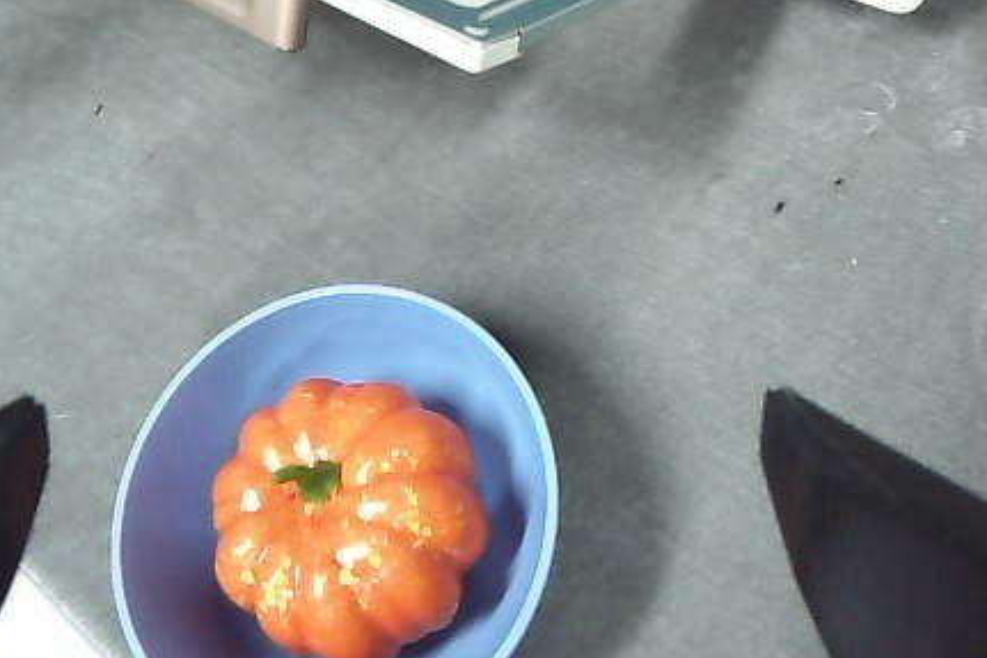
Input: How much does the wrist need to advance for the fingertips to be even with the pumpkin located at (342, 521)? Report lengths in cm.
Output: ~13.2 centimetres.
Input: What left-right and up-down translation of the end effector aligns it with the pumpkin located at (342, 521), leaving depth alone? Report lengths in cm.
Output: Left: 1.7 centimetres, down: 12.3 centimetres.
